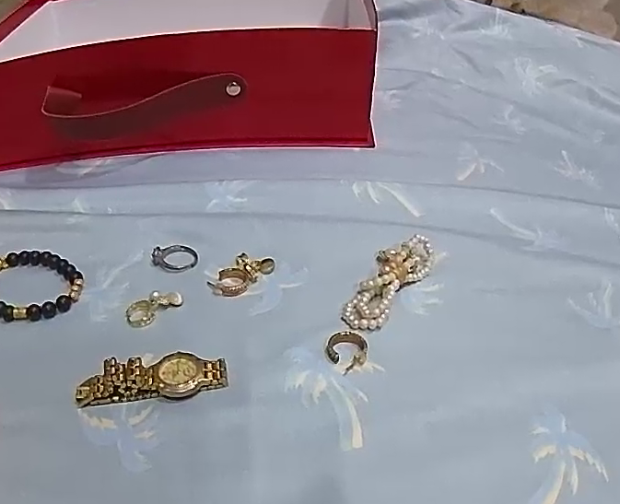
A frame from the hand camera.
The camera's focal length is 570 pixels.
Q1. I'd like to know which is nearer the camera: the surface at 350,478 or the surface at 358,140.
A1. surface at 350,478

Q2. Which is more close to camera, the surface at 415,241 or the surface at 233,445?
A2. surface at 233,445

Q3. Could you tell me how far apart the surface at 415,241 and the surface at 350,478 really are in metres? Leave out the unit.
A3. 0.156

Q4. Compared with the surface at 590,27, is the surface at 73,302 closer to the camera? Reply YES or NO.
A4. YES.

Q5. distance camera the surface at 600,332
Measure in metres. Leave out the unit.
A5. 0.267

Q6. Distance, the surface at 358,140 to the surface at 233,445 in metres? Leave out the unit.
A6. 0.269

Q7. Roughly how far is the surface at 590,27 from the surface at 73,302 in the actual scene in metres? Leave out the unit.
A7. 0.689

